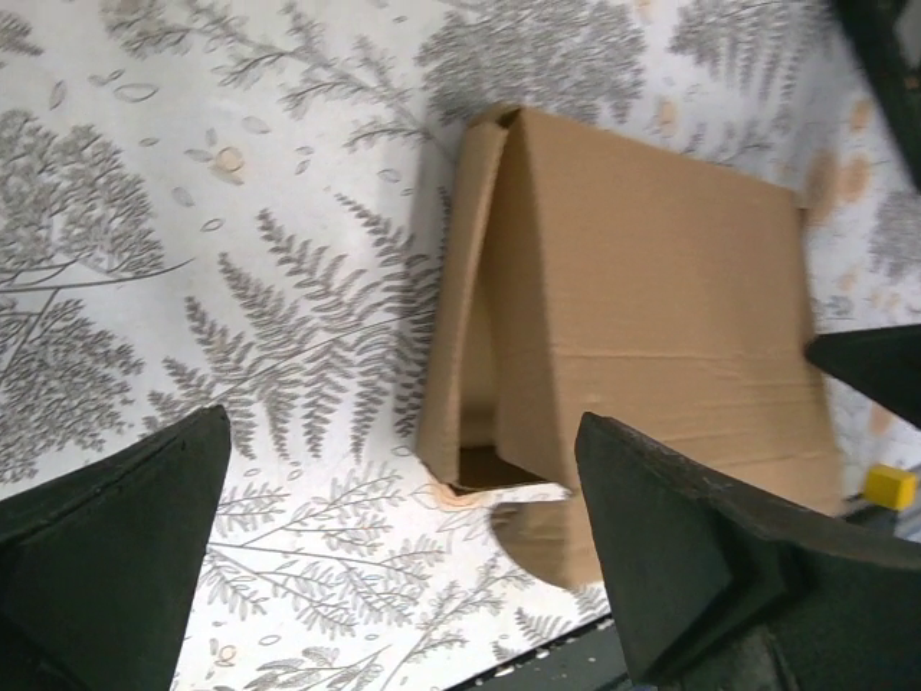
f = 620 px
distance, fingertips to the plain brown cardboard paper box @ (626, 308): 11.5cm
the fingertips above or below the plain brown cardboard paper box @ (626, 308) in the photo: below
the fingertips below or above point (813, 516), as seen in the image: above
